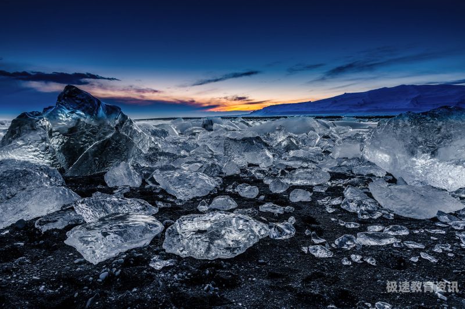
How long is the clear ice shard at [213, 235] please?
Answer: Approximately 0.48 m
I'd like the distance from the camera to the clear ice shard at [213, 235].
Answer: Approximately 1.32 m
